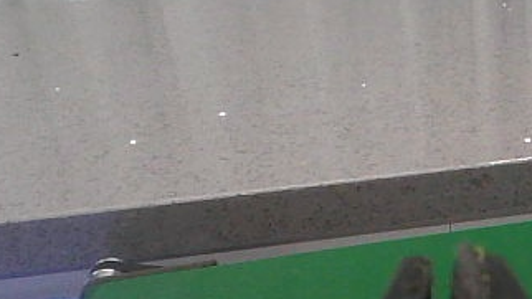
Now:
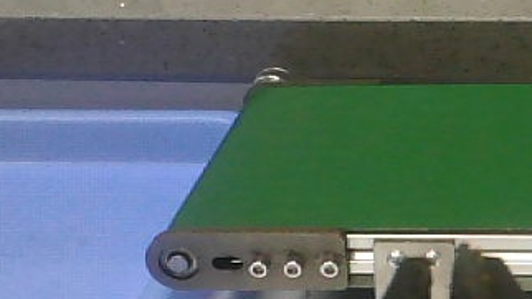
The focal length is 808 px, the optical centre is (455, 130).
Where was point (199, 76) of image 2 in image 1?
[32, 273]
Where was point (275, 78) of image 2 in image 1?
[109, 271]
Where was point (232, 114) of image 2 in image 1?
out of view
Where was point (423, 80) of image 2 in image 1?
[256, 245]
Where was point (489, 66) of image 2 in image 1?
[317, 225]
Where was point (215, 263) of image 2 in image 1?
out of view
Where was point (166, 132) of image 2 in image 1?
out of view
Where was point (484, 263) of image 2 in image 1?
on the gripper
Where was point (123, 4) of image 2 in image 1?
out of view
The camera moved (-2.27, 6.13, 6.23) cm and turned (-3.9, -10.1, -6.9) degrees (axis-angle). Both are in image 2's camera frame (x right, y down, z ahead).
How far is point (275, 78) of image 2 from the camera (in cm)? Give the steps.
Same point in image 1: (109, 271)
Lens distortion: small
Corrected for the turn = (109, 271) rotated by (3.9, 10.1, 6.9) degrees = (259, 177)
Shift in y = 177 - 78 = 99 px
Pixels from centre = 177 - 130 = 47 px
Depth = (focal length · move down - pixels from centre · move ahead) / shift = (808 · 6.13 - 47 · 6.23) / 99 = (4953.04 - 292.81) / 99 = 4660.23 / 99 = 47.1 cm
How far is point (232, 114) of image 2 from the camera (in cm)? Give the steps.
Same point in image 1: out of view, so can't triangulate
Depth ≈ 52.8 cm
